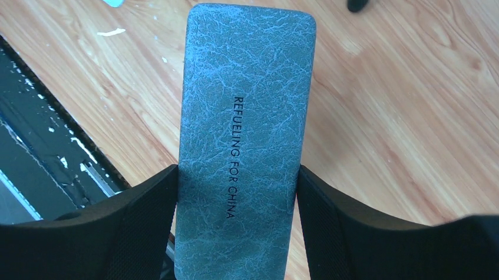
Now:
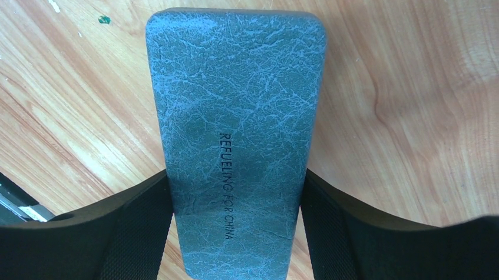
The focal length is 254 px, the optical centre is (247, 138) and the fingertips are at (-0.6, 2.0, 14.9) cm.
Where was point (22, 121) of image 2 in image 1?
[134, 124]
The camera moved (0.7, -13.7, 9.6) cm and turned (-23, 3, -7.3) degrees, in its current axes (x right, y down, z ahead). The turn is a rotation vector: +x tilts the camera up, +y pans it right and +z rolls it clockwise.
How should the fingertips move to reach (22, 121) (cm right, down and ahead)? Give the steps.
Match in image 1: (134, 124)
Lens distortion: small
Corrected for the turn = (134, 124) rotated by (23, -3, 7.3) degrees = (112, -7)
Disparity in y = -7 - 121 = -128 px
Pixels from centre = -7 - 138 = -145 px
Depth = (focal length * move down - pixels from centre * move ahead) / disparity = (254 * (-13.7) - (-145) * 9.6) / (-128) = (-3479.8 - (-1392)) / (-128) = -2087.8 / (-128) = 16.3 cm
Right of the camera ~ -14.7 cm
Down from the camera ~ -1.1 cm
From the fingertips = (right, down, depth) - fingertips = (-14.7, -1.1, 16.3) - (-0.6, 2.0, 14.9) = (-14.1, -3.1, 1.4) cm
Would the fingertips close on that exact spot? no
